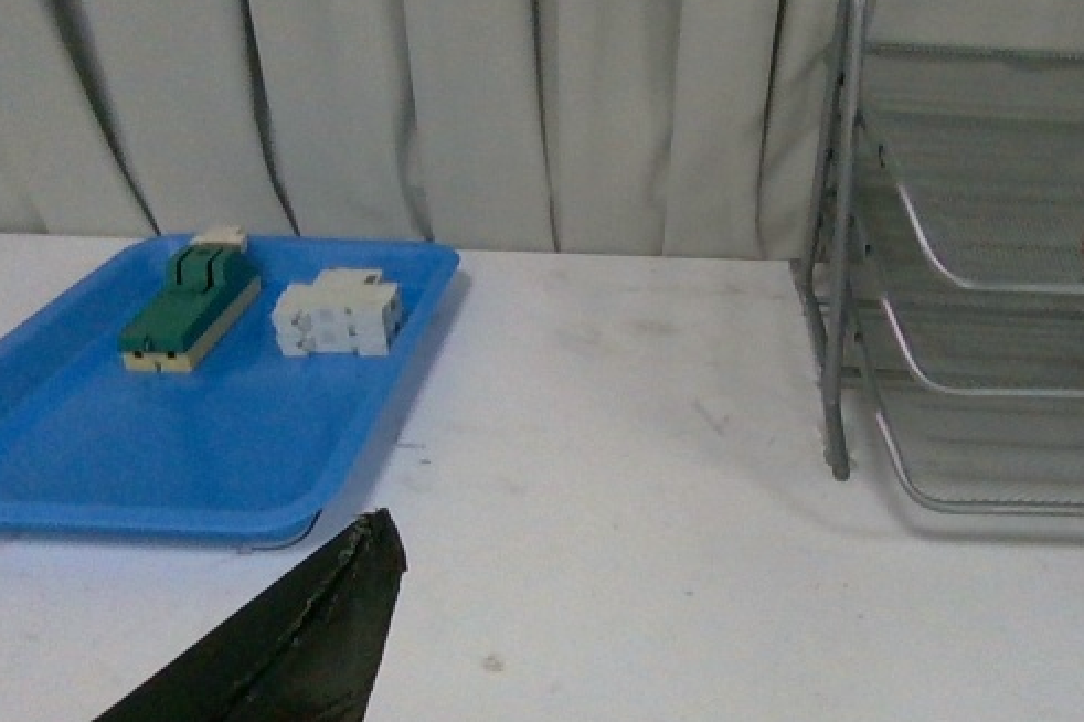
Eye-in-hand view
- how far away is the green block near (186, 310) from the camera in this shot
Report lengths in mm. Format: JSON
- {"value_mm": 597}
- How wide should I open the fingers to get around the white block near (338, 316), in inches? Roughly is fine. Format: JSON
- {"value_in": 3}
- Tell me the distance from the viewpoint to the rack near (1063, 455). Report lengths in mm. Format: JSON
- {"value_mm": 529}
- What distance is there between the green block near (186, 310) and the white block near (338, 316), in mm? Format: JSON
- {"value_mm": 106}
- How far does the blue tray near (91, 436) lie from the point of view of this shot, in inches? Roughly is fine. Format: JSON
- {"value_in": 21}
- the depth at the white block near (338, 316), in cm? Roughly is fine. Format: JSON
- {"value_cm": 59}
